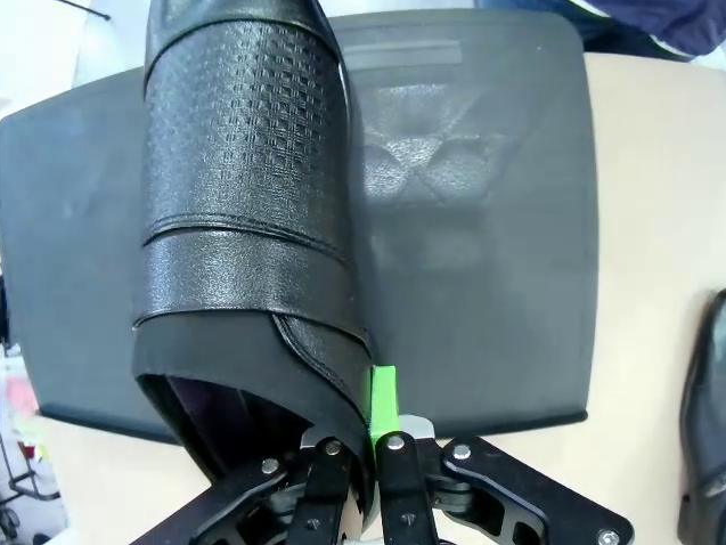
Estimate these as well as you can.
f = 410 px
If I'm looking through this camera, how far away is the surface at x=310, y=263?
4.3 inches
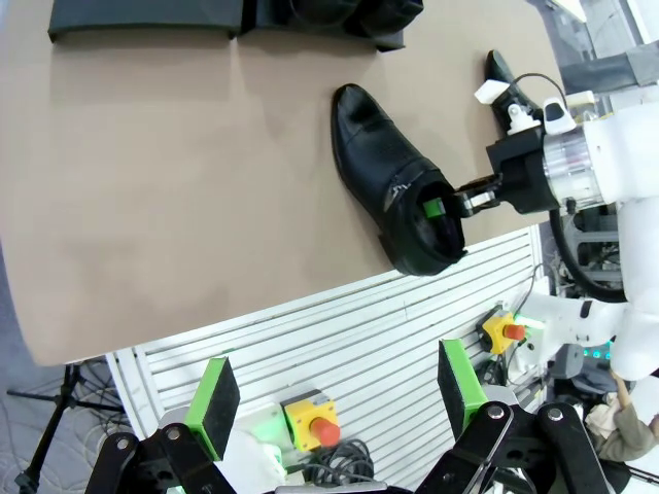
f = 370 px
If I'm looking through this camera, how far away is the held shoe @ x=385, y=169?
17.2 inches
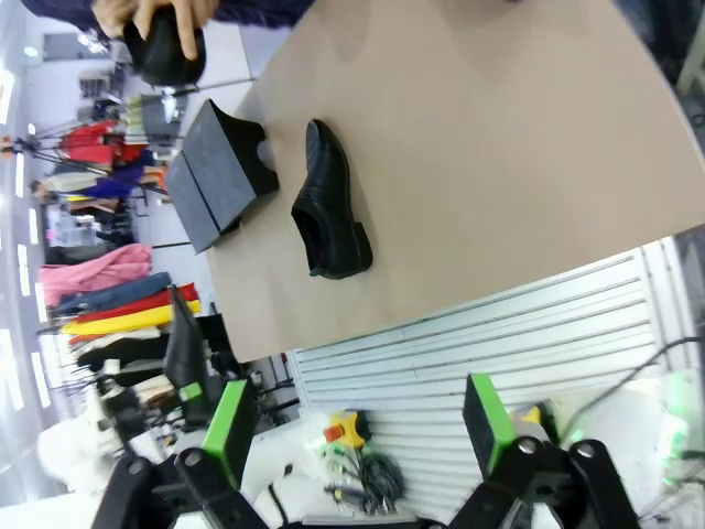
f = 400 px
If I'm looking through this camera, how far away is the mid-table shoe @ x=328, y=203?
23.5 inches
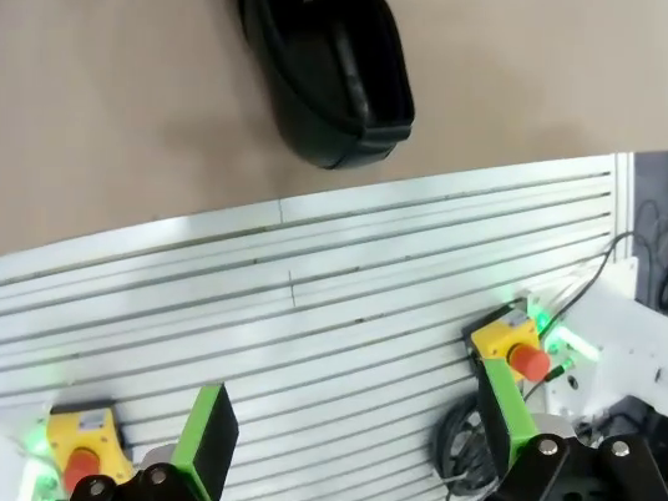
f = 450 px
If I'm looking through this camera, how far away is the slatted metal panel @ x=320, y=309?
18.7 inches
